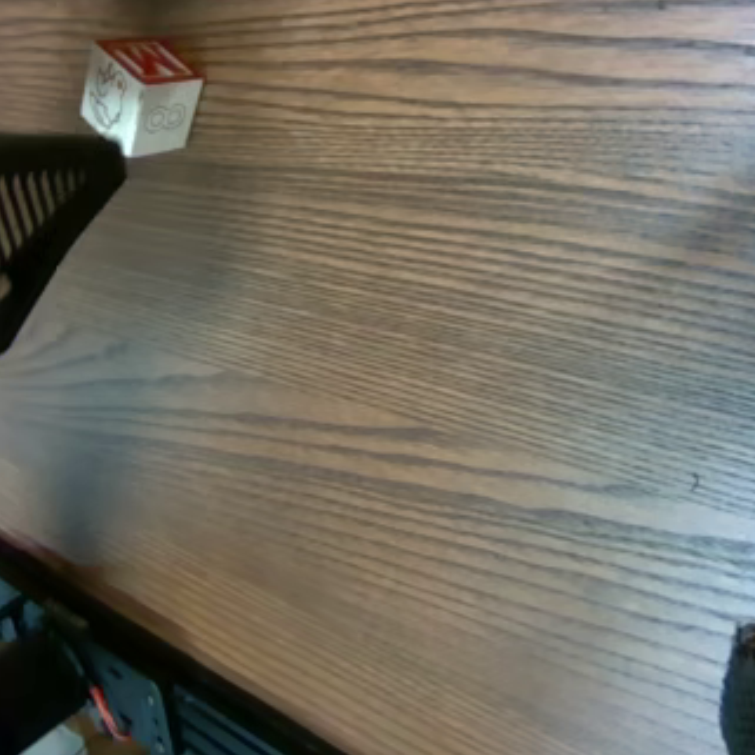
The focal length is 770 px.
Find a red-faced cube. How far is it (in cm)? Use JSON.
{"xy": [139, 97], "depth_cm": 26.6}
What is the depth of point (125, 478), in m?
0.43
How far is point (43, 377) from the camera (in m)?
0.45
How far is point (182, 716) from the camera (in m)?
0.46
